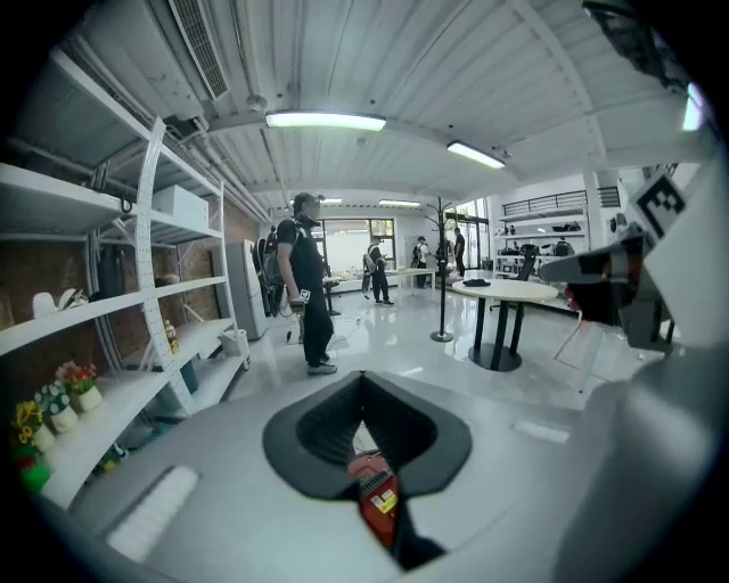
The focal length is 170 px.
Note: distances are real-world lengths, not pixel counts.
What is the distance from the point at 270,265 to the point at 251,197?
2551mm

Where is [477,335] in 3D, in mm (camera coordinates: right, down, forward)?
(1165, 446, 1563)

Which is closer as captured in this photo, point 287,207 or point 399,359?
point 399,359

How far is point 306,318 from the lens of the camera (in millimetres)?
1245

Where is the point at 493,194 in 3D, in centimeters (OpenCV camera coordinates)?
(337.3, -257.4, 352.1)

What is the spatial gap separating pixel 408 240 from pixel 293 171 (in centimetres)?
354.7

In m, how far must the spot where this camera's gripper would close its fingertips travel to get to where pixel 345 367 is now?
1.60

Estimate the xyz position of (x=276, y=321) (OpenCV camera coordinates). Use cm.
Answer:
(-165.5, 55.3, 298.6)

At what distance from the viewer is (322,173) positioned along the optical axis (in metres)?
2.81

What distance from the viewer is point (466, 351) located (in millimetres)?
1602

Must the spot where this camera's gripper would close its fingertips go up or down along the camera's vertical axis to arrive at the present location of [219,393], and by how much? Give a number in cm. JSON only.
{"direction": "down", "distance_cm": 68.8}

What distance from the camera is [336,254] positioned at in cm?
497.8

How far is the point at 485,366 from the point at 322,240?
4.77 metres

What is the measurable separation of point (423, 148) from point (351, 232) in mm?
3071

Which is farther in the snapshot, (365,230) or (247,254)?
(365,230)

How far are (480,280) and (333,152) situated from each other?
105.10 inches

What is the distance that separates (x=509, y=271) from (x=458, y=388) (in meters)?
3.14

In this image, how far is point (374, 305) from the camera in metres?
3.69

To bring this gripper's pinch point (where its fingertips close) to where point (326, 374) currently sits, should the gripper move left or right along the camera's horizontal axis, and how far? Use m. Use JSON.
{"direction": "left", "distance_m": 0.352}

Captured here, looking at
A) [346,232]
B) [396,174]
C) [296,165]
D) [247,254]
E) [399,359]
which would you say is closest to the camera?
[399,359]

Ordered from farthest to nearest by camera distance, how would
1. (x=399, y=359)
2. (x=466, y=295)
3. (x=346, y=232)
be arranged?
(x=346, y=232)
(x=466, y=295)
(x=399, y=359)

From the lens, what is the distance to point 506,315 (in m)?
1.12

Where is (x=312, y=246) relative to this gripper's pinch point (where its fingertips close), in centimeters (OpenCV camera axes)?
(-38.2, -38.3, 107.5)

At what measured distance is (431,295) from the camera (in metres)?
4.25

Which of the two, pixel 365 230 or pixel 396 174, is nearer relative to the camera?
pixel 396 174

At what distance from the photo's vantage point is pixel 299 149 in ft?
6.56

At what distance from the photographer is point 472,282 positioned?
134.7 centimetres
